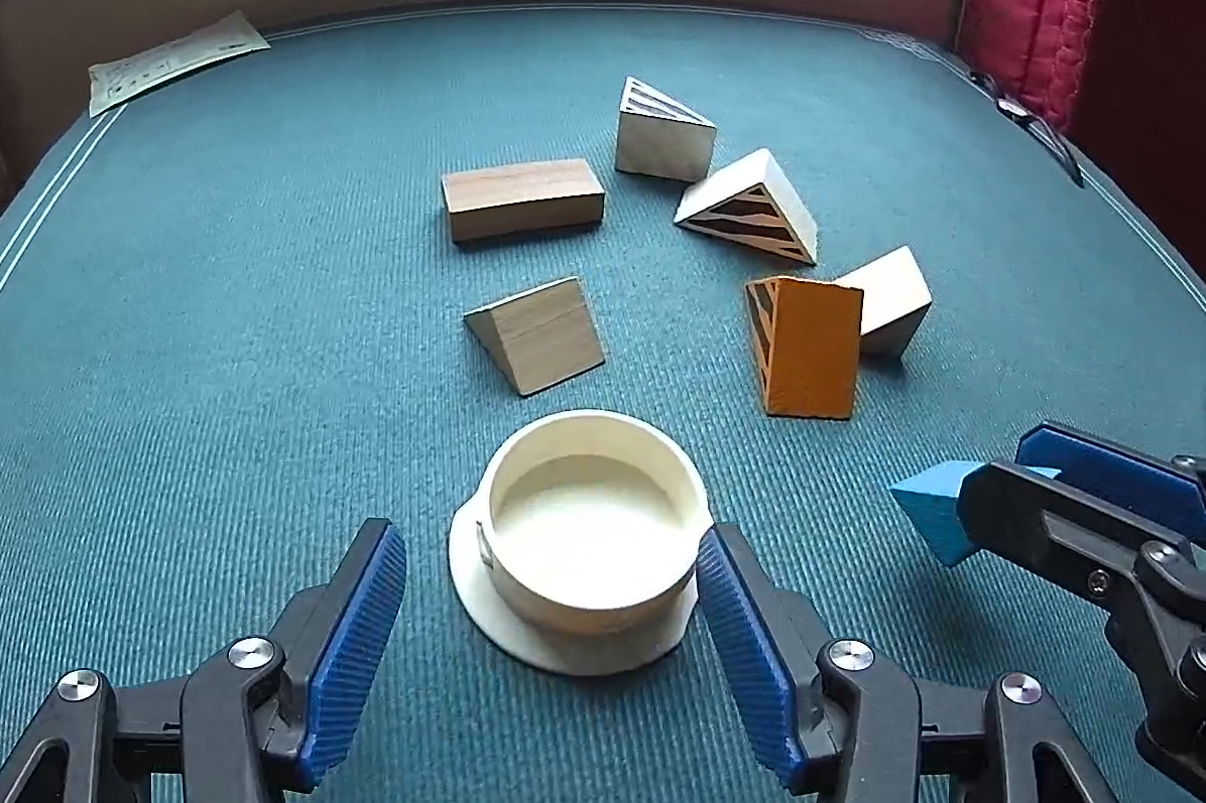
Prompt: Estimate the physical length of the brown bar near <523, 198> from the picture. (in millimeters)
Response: 60 millimeters

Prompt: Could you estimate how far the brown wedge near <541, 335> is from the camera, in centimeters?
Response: 18 centimeters

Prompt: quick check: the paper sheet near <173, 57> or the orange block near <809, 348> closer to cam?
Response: the orange block

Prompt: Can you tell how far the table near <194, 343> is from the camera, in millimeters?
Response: 190 millimeters

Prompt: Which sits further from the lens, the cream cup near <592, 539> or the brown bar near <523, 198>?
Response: the brown bar

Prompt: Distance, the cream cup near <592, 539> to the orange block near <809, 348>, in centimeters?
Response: 9 centimeters

